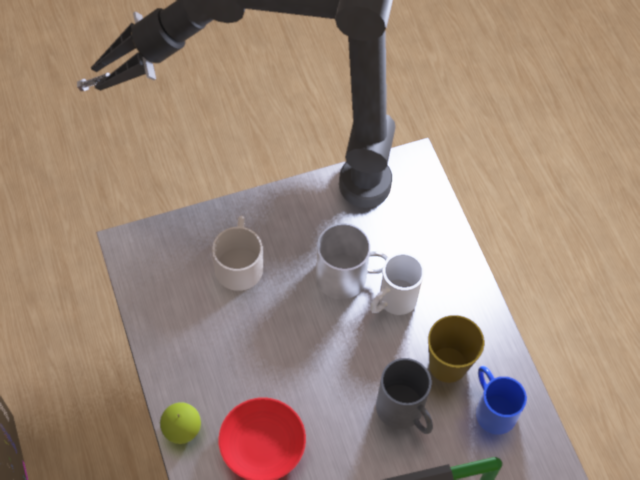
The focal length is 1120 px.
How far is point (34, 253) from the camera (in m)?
2.768
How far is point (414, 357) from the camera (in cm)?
188.7
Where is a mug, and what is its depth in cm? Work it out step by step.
Pixel: (402, 276)
Edges: (391, 312), (410, 254)
Size in pixels = √((410 - 391)² + (312 - 254)²) = 61 px
Physical size ≈ 10.7 cm
Distance from the camera = focal length · physical size / size in pixels = 1120 · 10.7 / 61 = 196.5 cm
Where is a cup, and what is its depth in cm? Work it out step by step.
Pixel: (454, 347)
Edges: (456, 315), (456, 380)
Size in pixels = 380 - 315 = 65 px
Physical size ≈ 10.6 cm
Distance from the camera = focal length · physical size / size in pixels = 1120 · 10.6 / 65 = 182.6 cm
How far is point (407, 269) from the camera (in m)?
1.912
